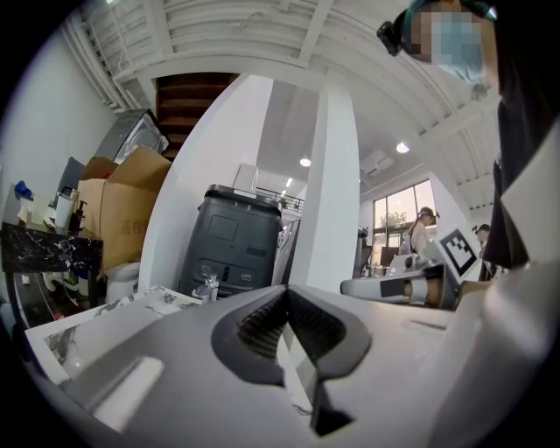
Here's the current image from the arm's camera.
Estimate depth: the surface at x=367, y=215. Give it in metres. 6.327 m.
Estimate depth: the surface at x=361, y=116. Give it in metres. 3.002 m.
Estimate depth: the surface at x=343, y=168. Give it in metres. 0.587 m.
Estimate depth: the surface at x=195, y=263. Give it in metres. 0.640 m.
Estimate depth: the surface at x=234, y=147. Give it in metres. 1.405 m.
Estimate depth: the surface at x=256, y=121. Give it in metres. 2.001 m.
